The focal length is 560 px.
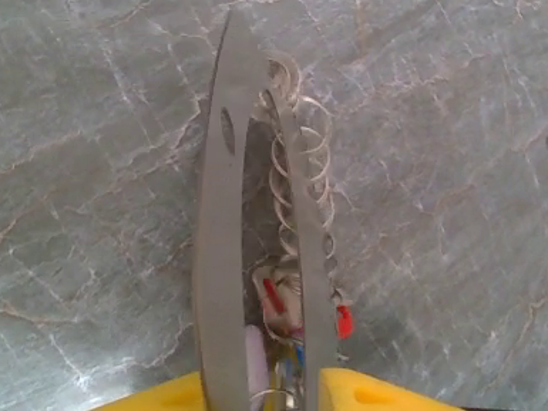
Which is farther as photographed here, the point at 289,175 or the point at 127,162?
the point at 289,175

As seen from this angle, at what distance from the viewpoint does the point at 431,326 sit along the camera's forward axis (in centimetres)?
27.0

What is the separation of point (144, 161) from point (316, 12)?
3.59 inches

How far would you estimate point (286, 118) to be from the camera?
0.211 meters

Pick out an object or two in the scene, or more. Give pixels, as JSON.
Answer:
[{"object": "band", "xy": [221, 214]}]

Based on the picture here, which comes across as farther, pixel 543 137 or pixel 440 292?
pixel 543 137

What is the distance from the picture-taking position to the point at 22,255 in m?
0.168

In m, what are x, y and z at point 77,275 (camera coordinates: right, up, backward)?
(-0.063, -0.022, -0.178)

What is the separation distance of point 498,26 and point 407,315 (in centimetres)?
14.9

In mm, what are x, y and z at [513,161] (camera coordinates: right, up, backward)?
(125, 23, -292)

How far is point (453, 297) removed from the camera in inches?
10.87

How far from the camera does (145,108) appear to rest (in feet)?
0.605

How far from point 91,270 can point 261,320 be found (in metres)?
0.065

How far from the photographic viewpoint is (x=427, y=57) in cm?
25.2

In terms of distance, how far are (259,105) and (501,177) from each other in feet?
0.488

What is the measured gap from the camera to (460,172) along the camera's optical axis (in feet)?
0.887

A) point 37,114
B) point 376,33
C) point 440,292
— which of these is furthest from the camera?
point 440,292

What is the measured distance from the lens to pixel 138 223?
0.187 m
